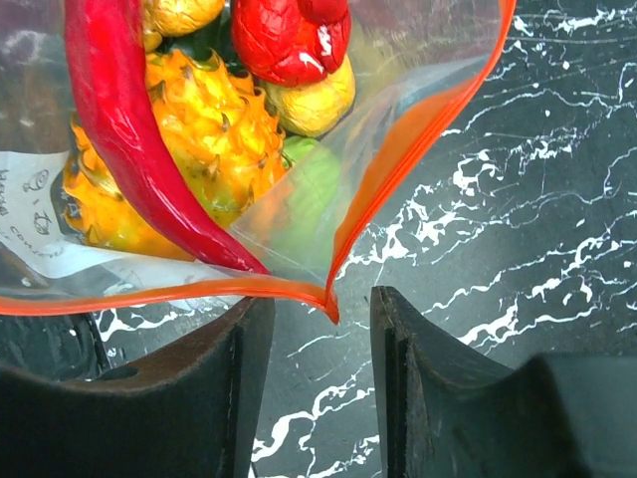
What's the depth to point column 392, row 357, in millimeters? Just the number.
103
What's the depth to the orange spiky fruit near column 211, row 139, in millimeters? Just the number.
178
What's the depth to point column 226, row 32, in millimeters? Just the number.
196
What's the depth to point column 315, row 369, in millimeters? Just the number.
348
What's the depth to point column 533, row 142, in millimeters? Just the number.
370
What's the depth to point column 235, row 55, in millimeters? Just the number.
197
